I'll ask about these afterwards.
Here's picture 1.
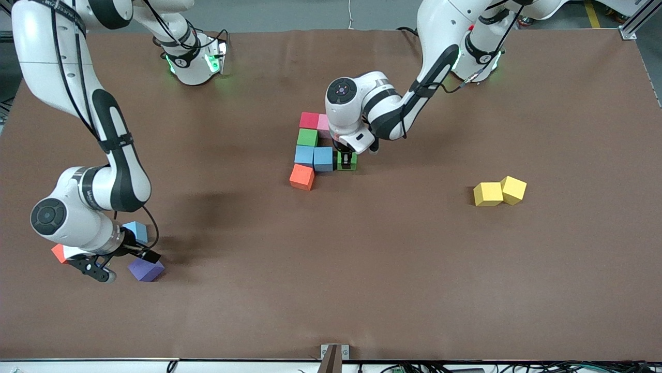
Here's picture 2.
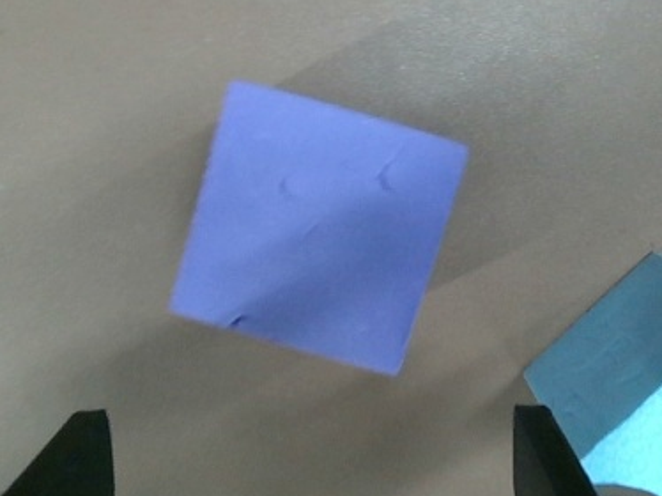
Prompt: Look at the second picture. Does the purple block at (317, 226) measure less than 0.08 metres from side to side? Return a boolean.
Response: True

